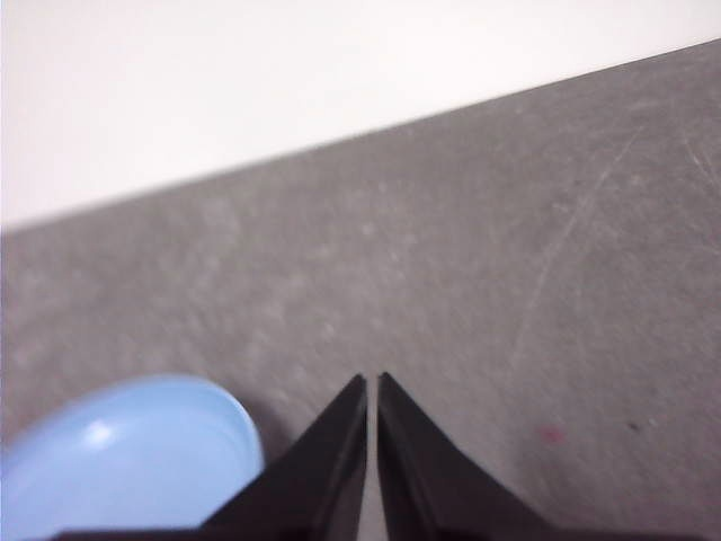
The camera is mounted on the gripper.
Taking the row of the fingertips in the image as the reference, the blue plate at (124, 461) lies below it.
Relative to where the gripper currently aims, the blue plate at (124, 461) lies 145 mm to the left and 143 mm down.
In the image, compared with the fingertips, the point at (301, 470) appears lower.
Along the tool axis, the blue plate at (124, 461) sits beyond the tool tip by 137 mm.
